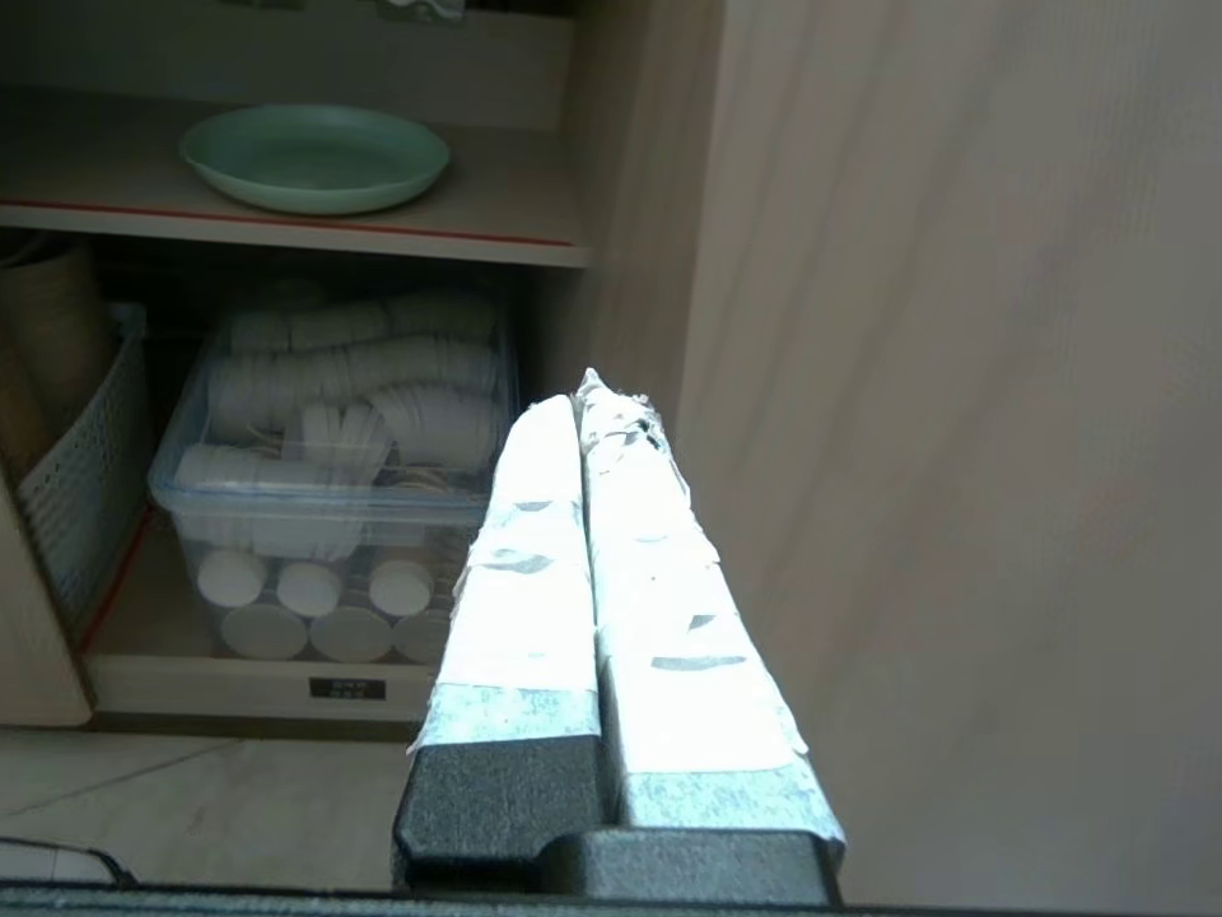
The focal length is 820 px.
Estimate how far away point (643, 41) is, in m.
0.437
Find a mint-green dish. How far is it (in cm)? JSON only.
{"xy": [318, 161], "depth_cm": 69.0}
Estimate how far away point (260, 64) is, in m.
0.775
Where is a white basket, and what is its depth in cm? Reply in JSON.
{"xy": [80, 494], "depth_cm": 78.0}
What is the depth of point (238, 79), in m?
0.782
